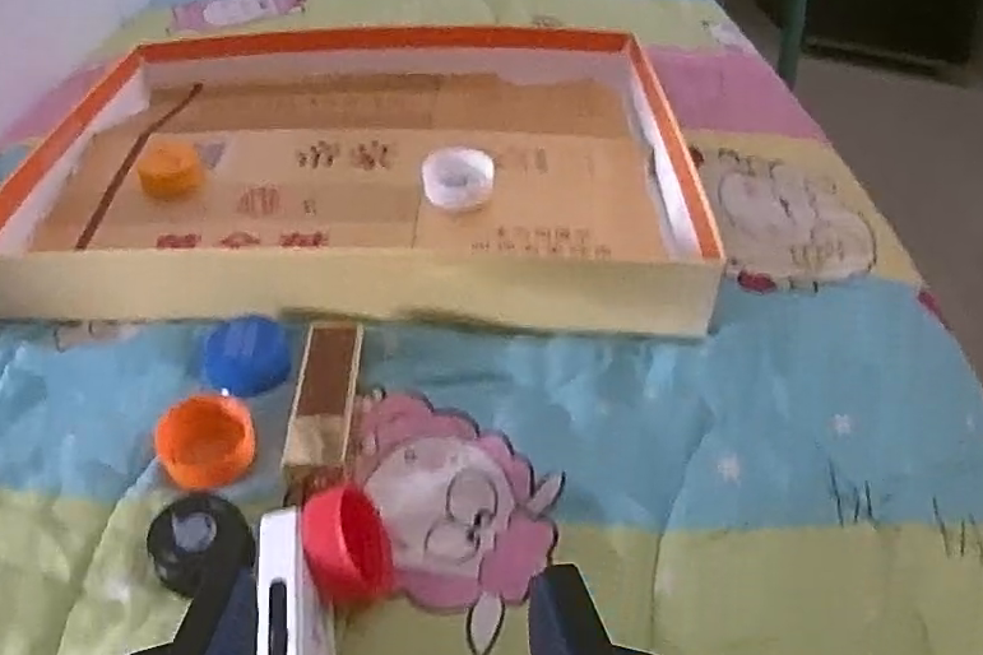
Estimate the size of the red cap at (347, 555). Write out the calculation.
True size ≈ 3.4 cm
Opposite edges: (326, 480), (363, 608)
Apparent size = sqrt((363 - 326)^2 + (608 - 480)^2) = 133 px
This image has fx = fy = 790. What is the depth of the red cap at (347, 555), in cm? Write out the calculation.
Depth = focal length * true size / apparent size = 790 * 3.4 / 133 = 20.2 cm
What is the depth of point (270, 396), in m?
0.259
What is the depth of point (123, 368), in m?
0.270
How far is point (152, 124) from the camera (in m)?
0.401
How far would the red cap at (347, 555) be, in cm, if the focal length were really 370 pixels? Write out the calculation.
Depth = focal length * true size / apparent size = 370 * 3.4 / 133 = 9.5 cm
